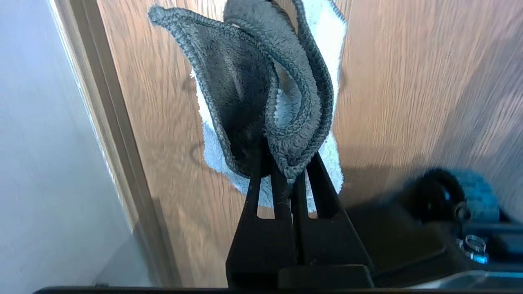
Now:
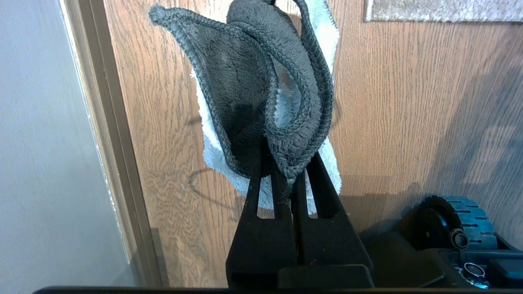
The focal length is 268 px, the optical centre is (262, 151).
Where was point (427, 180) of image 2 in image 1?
[432, 152]
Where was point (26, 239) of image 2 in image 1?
[23, 214]
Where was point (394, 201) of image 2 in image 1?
[397, 173]
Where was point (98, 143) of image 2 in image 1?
[91, 115]
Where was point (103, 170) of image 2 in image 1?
[98, 142]
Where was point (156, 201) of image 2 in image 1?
[155, 171]
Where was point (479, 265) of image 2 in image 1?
[480, 237]
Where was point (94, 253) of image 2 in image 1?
[96, 224]
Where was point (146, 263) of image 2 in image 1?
[149, 232]
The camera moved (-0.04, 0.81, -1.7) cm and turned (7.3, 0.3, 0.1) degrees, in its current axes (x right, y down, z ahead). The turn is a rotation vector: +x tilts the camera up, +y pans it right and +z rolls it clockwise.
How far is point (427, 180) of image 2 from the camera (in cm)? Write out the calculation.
Match in image 1: (432, 152)
Lens distortion: small
Corrected for the turn = (432, 152) rotated by (-7.3, -0.3, -0.1) degrees = (432, 186)
Shift in y = 186 − 180 = 6 px, too small to triangulate
Estimated depth ≈ 52.2 cm
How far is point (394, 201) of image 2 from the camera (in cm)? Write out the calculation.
Match in image 1: (397, 173)
Lens distortion: small
Corrected for the turn = (397, 173) rotated by (-7.3, -0.3, -0.1) degrees = (398, 208)
Shift in y = 208 − 201 = 7 px, too small to triangulate
Estimated depth ≈ 54.4 cm
